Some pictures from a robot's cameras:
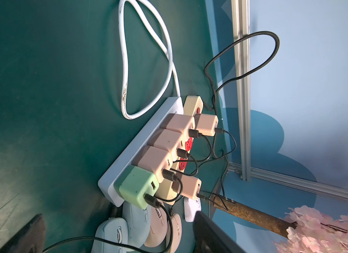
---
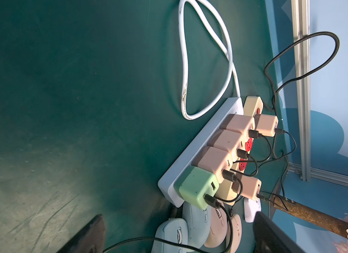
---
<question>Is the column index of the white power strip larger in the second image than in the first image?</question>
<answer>Yes.</answer>
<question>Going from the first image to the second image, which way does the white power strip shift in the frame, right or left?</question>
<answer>Right.</answer>
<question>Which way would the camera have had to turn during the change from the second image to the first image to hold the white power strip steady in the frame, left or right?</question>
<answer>Left.</answer>
